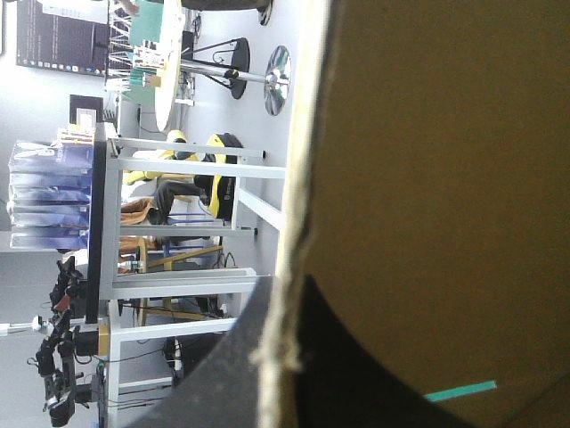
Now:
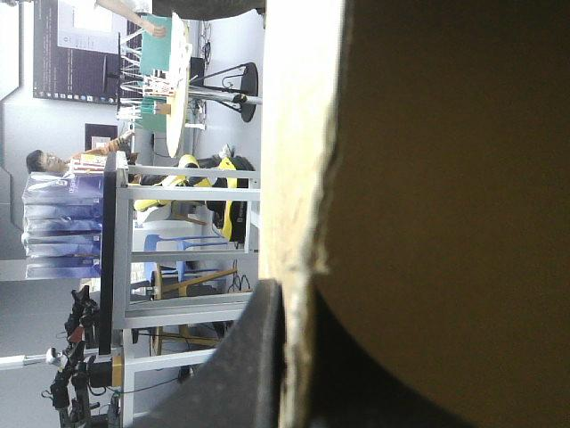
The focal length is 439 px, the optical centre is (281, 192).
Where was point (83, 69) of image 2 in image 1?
[69, 38]
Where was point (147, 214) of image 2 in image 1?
[133, 188]
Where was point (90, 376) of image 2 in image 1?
[76, 345]
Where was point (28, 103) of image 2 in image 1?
[11, 71]
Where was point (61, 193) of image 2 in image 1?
[47, 162]
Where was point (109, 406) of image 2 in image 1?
[93, 375]
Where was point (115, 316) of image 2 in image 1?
[102, 286]
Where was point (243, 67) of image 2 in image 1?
[235, 42]
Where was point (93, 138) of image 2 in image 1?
[78, 110]
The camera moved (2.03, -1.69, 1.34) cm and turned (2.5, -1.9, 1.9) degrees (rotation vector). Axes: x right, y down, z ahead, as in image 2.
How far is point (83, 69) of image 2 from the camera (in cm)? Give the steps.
In image 1: (69, 38)
Lens distortion: small
Without the rotation = (69, 38) rotated by (-2.5, 1.9, -1.9) degrees = (85, 68)
Parallax in x = 85 - 83 = 2 px, too small to triangulate
Depth: about 492.0 cm
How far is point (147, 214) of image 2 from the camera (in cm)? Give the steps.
In image 1: (133, 188)
Lens distortion: small
Without the rotation = (133, 188) rotated by (-2.5, 1.9, -1.9) degrees = (149, 212)
Parallax in x = 149 - 147 = 2 px, too small to triangulate
Depth: about 427.7 cm
